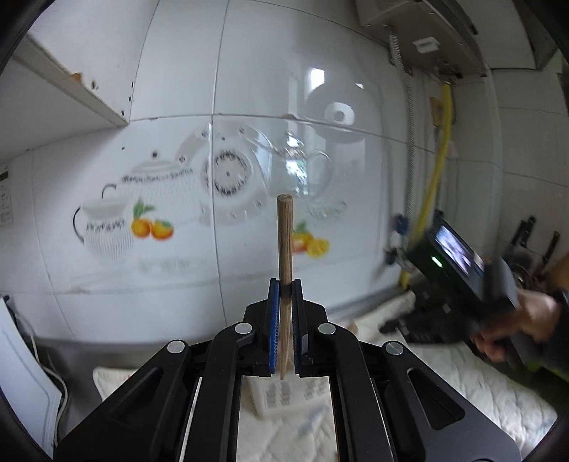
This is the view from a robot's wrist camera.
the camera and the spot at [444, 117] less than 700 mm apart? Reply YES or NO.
YES
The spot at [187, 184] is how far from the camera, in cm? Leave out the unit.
27.5
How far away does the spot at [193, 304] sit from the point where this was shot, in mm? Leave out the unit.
318
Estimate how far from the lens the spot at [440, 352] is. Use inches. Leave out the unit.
14.7
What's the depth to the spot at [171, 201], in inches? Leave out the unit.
10.7
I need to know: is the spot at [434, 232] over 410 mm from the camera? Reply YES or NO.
NO
